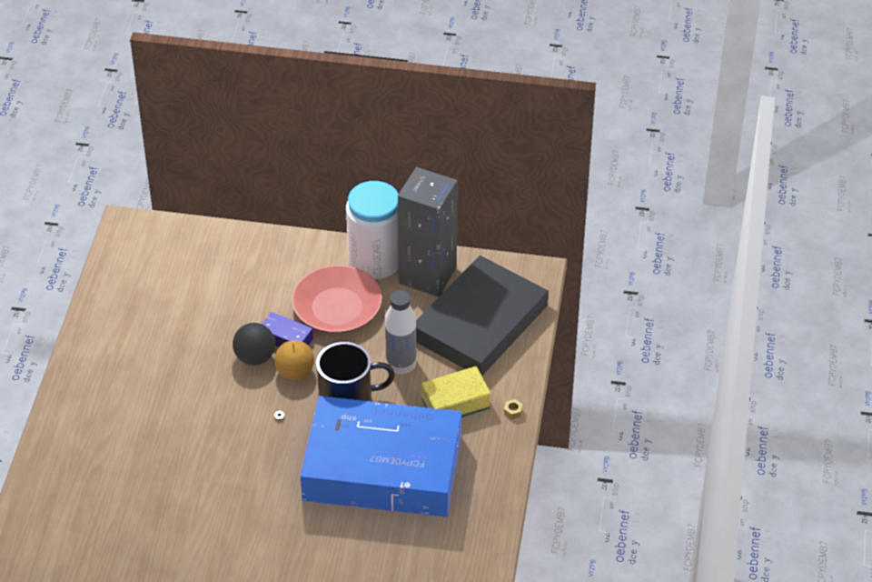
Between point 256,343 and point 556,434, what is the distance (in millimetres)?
1087

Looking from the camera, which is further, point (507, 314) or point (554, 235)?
point (554, 235)

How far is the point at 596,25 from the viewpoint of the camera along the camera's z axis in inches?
205.88

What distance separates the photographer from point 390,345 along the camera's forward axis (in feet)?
11.140

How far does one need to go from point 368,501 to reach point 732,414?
62.4 centimetres

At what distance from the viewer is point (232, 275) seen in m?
3.578

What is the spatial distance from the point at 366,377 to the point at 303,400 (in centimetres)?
12.6

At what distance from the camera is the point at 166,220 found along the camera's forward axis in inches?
144.12

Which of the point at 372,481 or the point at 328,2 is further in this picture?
the point at 328,2

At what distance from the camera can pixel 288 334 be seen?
3.456 m

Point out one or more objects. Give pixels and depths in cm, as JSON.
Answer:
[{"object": "bottle", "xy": [401, 334], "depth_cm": 336.8}, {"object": "box", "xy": [480, 315], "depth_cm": 347.2}]

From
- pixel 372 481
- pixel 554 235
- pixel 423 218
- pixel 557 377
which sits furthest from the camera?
pixel 557 377

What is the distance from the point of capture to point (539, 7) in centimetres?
527.1

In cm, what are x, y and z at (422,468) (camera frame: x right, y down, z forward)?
(-1.9, 25.9, 323.7)

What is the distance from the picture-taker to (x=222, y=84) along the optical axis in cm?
379.3

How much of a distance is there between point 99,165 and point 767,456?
1617 mm

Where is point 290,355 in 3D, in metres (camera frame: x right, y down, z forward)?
(-0.223, 0.098, 3.391)

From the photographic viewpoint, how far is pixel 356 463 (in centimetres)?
324.3
